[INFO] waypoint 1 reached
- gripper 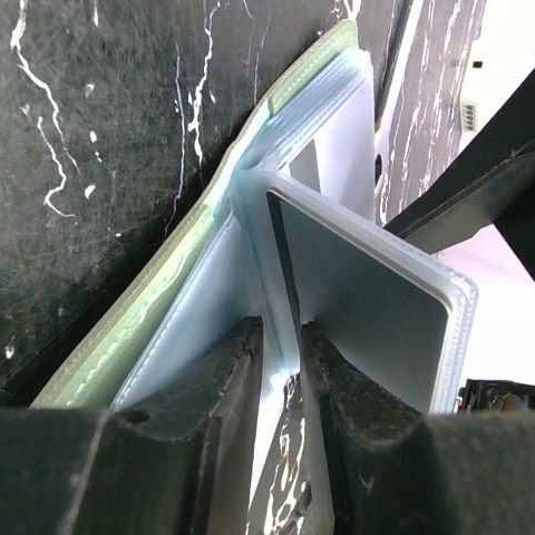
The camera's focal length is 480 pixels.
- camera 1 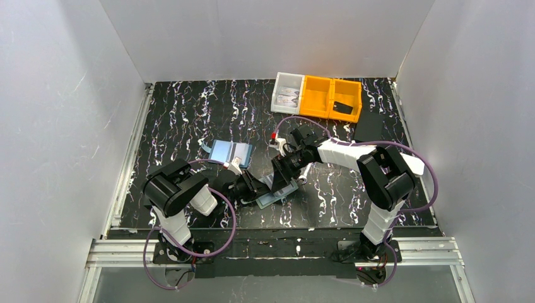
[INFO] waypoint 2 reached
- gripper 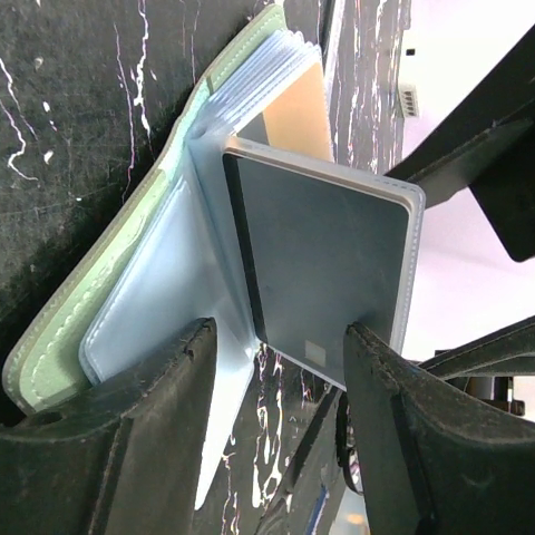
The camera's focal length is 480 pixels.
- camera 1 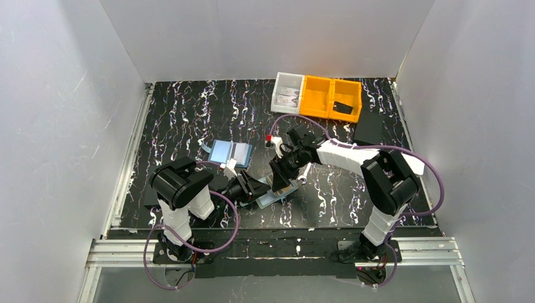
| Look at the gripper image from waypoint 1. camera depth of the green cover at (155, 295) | 9.0 centimeters |
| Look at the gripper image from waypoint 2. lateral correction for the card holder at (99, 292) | left |
